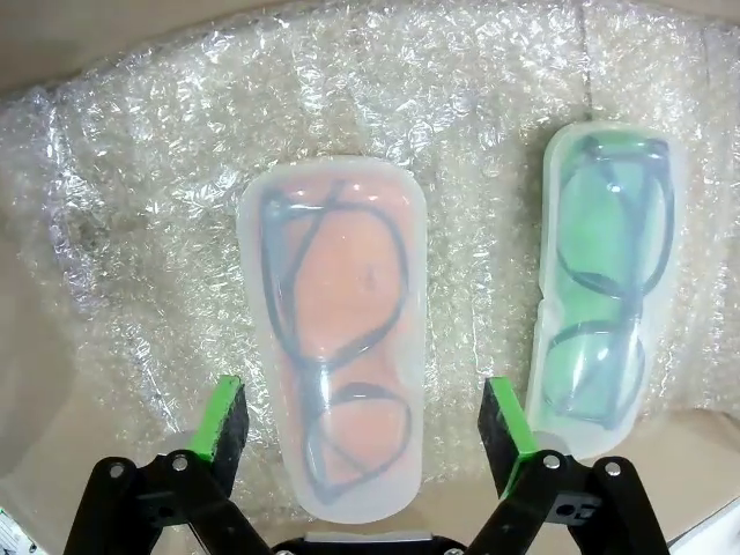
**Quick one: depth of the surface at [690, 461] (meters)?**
0.182 m.

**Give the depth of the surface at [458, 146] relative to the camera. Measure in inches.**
5.8 in or so.

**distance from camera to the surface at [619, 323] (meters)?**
That's 0.158 m.

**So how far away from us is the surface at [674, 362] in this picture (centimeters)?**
Around 19.7 cm.

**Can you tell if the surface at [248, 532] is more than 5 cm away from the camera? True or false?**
true

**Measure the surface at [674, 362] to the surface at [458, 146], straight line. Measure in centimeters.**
Somewhere around 18.2 cm.

